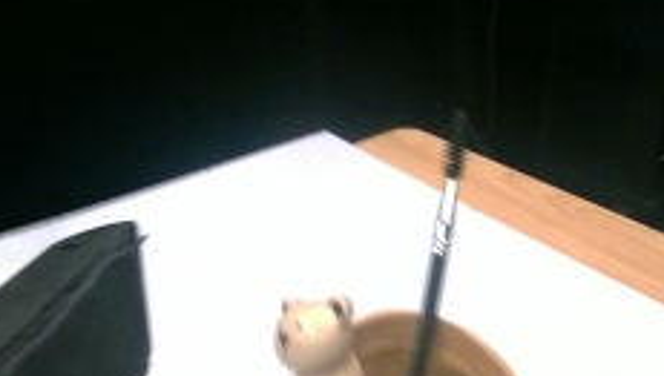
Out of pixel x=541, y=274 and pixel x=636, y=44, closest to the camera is pixel x=541, y=274.
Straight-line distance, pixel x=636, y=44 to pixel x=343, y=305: 149 cm.
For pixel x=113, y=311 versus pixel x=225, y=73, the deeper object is pixel x=225, y=73.
